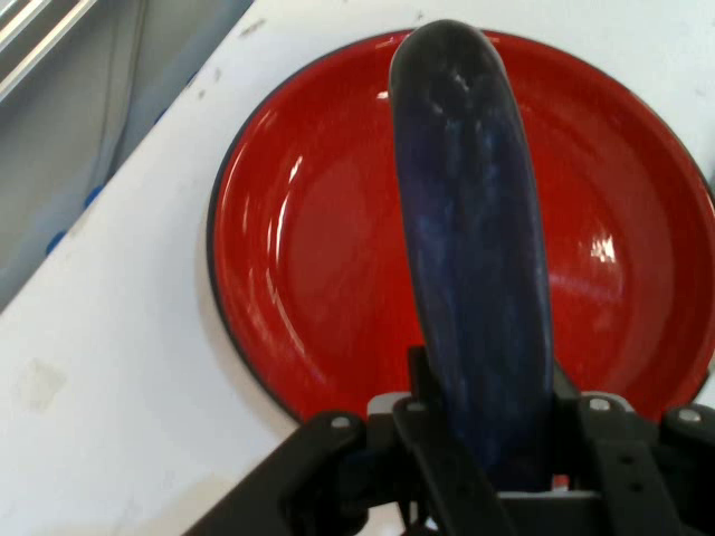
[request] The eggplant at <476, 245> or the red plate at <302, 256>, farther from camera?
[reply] The red plate.
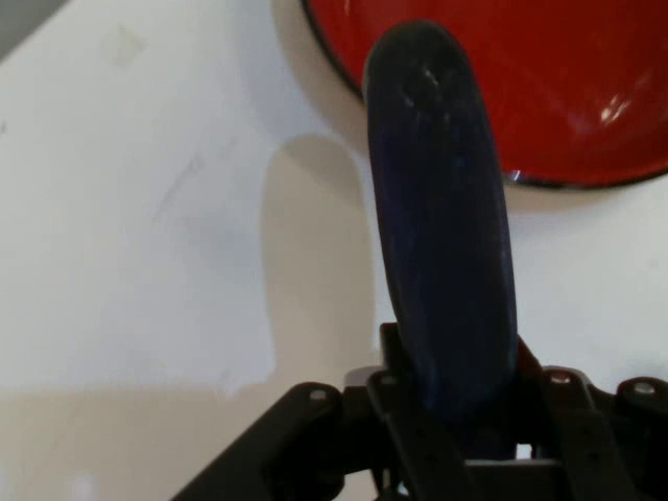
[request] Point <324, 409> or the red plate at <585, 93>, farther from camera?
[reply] The red plate at <585, 93>.
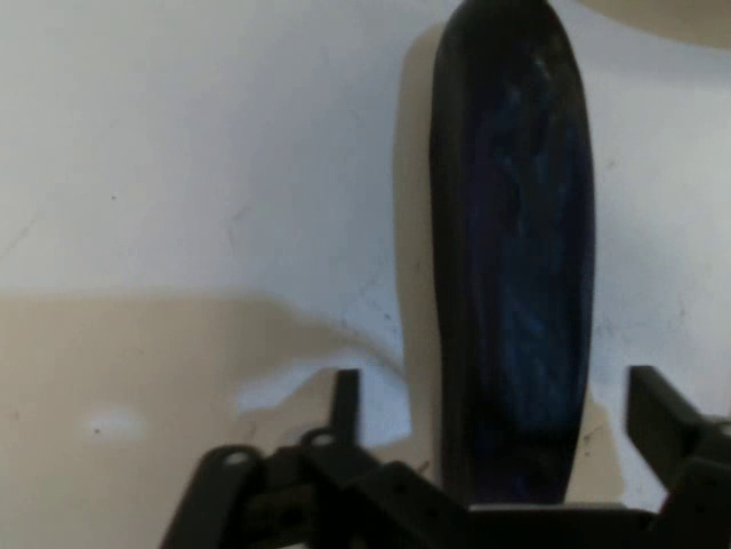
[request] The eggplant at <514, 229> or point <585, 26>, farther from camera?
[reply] Point <585, 26>.
